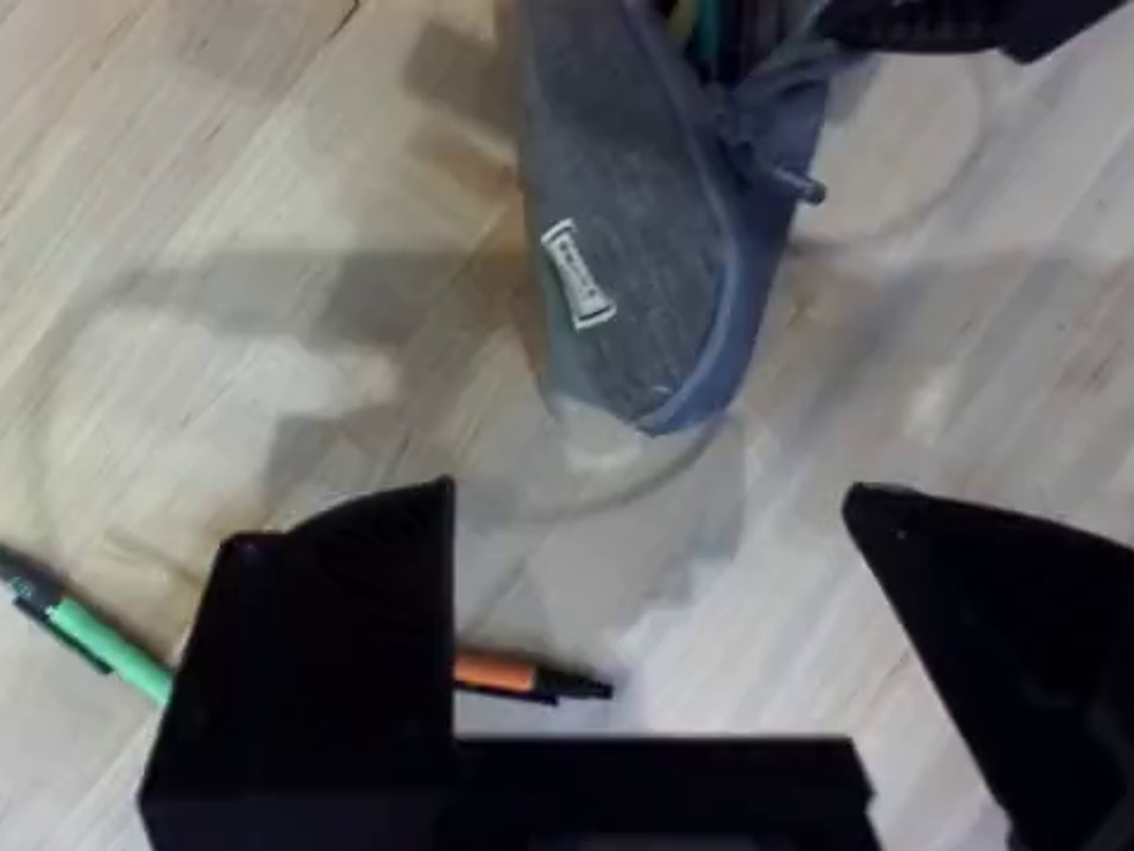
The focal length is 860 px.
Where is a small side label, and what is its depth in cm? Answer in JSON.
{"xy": [594, 308], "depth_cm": 30.0}
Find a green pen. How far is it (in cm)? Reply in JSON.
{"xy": [43, 601], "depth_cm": 31.1}
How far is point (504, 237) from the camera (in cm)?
33.5
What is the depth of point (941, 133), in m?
0.359
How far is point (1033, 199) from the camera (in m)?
0.366
